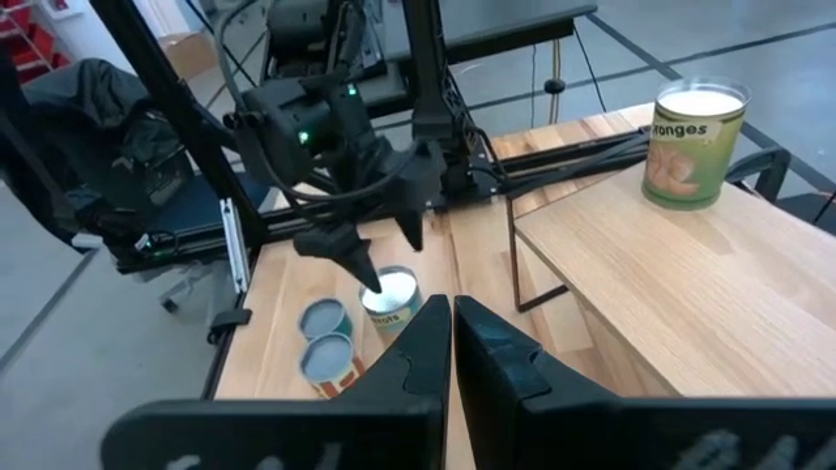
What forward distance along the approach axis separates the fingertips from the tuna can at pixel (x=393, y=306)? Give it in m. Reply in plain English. The along-axis distance from the fingertips to the tuna can at pixel (x=393, y=306) works out to 0.304 metres.
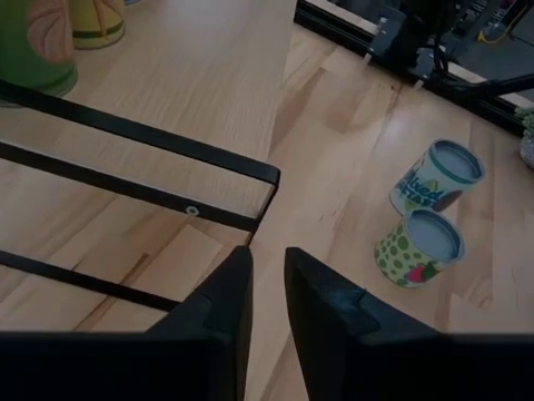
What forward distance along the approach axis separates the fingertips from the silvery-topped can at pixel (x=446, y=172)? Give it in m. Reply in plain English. The along-axis distance from the fingertips to the silvery-topped can at pixel (x=446, y=172) works out to 0.278 metres.
